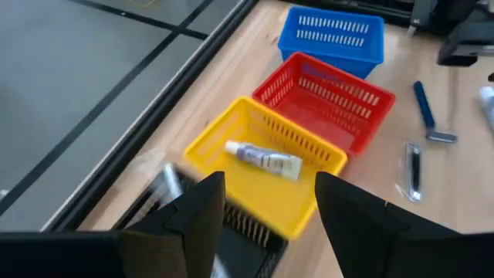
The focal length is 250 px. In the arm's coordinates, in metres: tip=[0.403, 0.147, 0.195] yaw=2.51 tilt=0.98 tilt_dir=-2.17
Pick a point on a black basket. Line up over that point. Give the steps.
Black basket: pixel (251, 248)
Going straight down, the gripper lands at: (268, 261)
Error right in the image ≈ -0.017 m
Error up in the image ≈ 0.018 m
Image right, in the arm's axes = (cos(yaw), sin(yaw)) = (cos(2.51), sin(2.51)) = (-0.807, 0.590)
Image up, in the arm's axes = (-sin(yaw), cos(yaw)) = (-0.590, -0.807)
Move = error right × image right + error up × image up = -0.017 × (-0.807, 0.590) + 0.018 × (-0.590, -0.807) = (0.003, -0.025) m
Goal = tip + move = (0.403, 0.147) + (0.003, -0.025) = (0.406, 0.122) m
Distance to move = √(0.003² + (-0.025)²) = 0.025 m
Lined up already (within 0.02 m)? 0.025 ≥ 0.02, so no
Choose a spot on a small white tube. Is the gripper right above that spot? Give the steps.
Small white tube: pixel (280, 163)
Going straight down, the gripper lands at: (268, 261)
Error right in the image ≈ 0.019 m
Error up in the image ≈ 0.111 m
Image right, in the arm's axes = (cos(yaw), sin(yaw)) = (cos(2.51), sin(2.51)) = (-0.807, 0.590)
Image up, in the arm's axes = (-sin(yaw), cos(yaw)) = (-0.590, -0.807)
Move = error right × image right + error up × image up = 0.019 × (-0.807, 0.590) + 0.111 × (-0.590, -0.807) = (-0.081, -0.078) m
Goal = tip + move = (0.403, 0.147) + (-0.081, -0.078) = (0.322, 0.069) m
Distance to move = √((-0.081)² + (-0.078)²) = 0.112 m
Lined up (within 0.02 m)? 0.112 ≥ 0.02, so no
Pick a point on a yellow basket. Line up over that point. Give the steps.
Yellow basket: pixel (276, 198)
Going straight down, the gripper lands at: (268, 261)
Error right in the image ≈ 0.014 m
Error up in the image ≈ 0.076 m
Image right, in the arm's axes = (cos(yaw), sin(yaw)) = (cos(2.51), sin(2.51)) = (-0.807, 0.590)
Image up, in the arm's axes = (-sin(yaw), cos(yaw)) = (-0.590, -0.807)
Move = error right × image right + error up × image up = 0.014 × (-0.807, 0.590) + 0.076 × (-0.590, -0.807) = (-0.056, -0.053) m
Goal = tip + move = (0.403, 0.147) + (-0.056, -0.053) = (0.347, 0.094) m
Distance to move = √((-0.056)² + (-0.053)²) = 0.077 m
Lined up already (within 0.02 m)? 0.077 ≥ 0.02, so no
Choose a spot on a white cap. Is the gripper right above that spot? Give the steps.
White cap: pixel (232, 146)
Going straight down, the gripper lands at: (268, 261)
Error right in the image ≈ -0.041 m
Error up in the image ≈ 0.140 m
Image right, in the arm's axes = (cos(yaw), sin(yaw)) = (cos(2.51), sin(2.51)) = (-0.807, 0.590)
Image up, in the arm's axes = (-sin(yaw), cos(yaw)) = (-0.590, -0.807)
Move = error right × image right + error up × image up = -0.041 × (-0.807, 0.590) + 0.140 × (-0.590, -0.807) = (-0.050, -0.137) m
Goal = tip + move = (0.403, 0.147) + (-0.050, -0.137) = (0.353, 0.010) m
Distance to move = √((-0.050)² + (-0.137)²) = 0.146 m
Lined up (within 0.02 m)? 0.146 ≥ 0.02, so no
